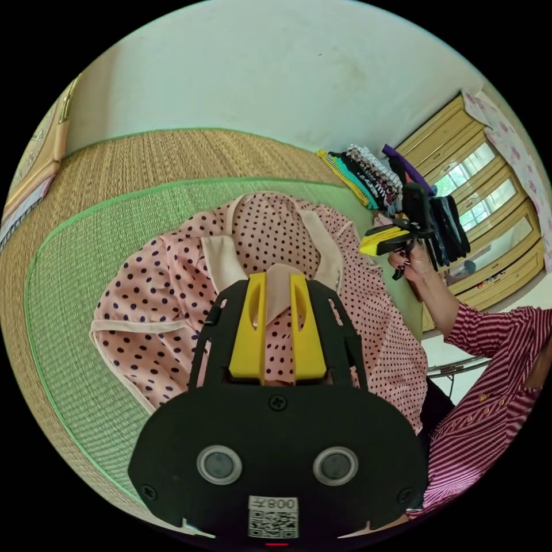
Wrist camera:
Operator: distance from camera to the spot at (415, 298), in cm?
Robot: The depth is 60.3 cm.
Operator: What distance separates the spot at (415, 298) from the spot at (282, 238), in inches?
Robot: Around 28.5 in, point to point.
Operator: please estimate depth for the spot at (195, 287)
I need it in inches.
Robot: 6.8 in.
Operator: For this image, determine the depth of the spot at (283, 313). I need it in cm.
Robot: The depth is 22.7 cm.
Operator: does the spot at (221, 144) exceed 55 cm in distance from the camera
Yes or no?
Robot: no
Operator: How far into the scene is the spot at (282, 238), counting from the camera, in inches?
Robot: Roughly 11.4 in.
